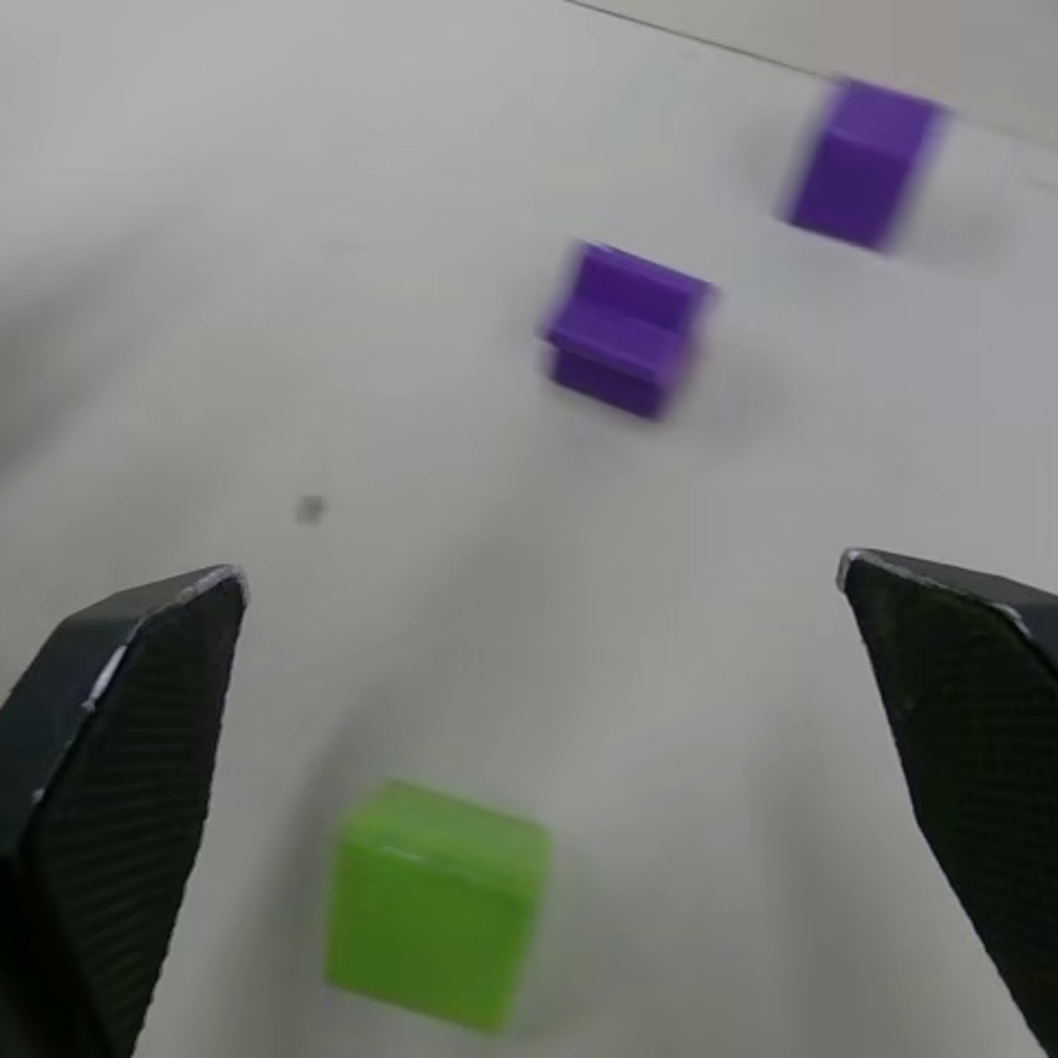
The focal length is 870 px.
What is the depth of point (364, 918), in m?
0.122
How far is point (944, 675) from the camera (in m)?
0.081
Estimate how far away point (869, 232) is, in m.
0.232
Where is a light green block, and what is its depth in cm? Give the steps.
Position in the image: (435, 900)
Edges: (334, 872), (532, 933)
Size in the image = sqrt((532 - 334)^2 + (933 - 872)^2) = 207 px
Real size: about 2.9 cm
Distance = focal length * real size / size in the image = 870 * 2.9 / 207 = 12.2 cm
